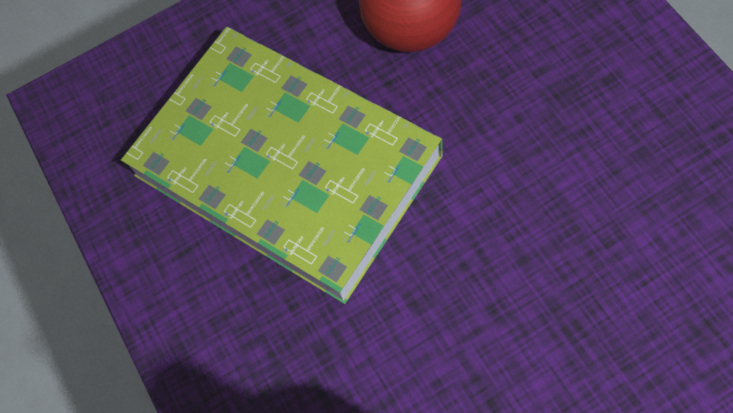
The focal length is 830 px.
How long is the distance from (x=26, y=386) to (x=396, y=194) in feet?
2.993

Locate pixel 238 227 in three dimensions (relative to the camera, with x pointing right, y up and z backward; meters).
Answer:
(-0.092, -0.015, -0.597)

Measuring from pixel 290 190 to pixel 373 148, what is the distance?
0.068 meters

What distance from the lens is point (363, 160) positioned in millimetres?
608

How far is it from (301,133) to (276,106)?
0.030 metres

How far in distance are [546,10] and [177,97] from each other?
0.997ft

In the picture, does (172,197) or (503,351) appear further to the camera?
(172,197)

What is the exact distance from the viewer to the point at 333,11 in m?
0.696

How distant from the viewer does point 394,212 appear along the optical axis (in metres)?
0.602

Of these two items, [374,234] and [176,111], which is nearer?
[374,234]

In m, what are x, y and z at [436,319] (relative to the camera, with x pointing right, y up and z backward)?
(0.050, -0.080, -0.588)

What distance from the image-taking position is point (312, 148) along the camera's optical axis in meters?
0.615

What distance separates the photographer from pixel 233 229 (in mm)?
612

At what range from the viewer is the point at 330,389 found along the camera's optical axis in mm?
576

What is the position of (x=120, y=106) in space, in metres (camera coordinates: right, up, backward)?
(-0.202, 0.081, -0.680)

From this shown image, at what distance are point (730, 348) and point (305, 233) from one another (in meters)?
0.301

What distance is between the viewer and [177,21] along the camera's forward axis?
0.707 metres

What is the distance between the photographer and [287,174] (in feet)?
2.000

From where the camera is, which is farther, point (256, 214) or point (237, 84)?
point (237, 84)

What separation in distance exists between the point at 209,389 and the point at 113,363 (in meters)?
0.750

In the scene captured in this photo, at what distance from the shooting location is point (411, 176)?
599 mm
